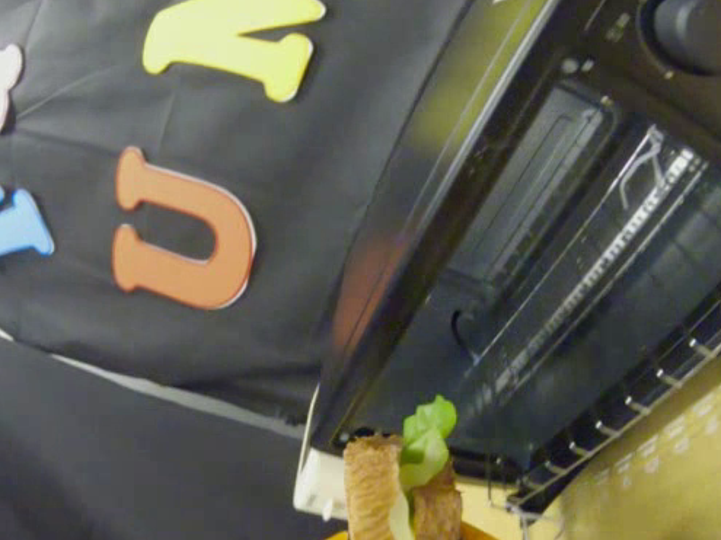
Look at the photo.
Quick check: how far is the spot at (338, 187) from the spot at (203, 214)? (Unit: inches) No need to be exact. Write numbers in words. ten inches
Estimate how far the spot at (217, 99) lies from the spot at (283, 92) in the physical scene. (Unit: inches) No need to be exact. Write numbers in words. four inches
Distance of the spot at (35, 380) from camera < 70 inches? yes
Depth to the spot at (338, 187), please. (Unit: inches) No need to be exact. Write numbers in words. twenty-seven inches
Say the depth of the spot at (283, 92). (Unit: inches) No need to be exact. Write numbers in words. twenty-five inches
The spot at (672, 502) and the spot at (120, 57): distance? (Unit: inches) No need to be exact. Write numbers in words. thirty-eight inches
